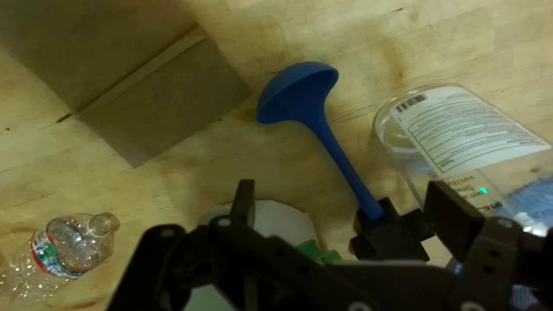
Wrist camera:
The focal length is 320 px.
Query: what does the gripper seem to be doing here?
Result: reaching for a kitchen utensil
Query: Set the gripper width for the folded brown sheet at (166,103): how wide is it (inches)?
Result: 2.9 inches.
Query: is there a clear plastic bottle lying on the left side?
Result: yes, there is
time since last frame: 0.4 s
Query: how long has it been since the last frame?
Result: 0.4 s
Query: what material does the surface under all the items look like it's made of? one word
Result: wood
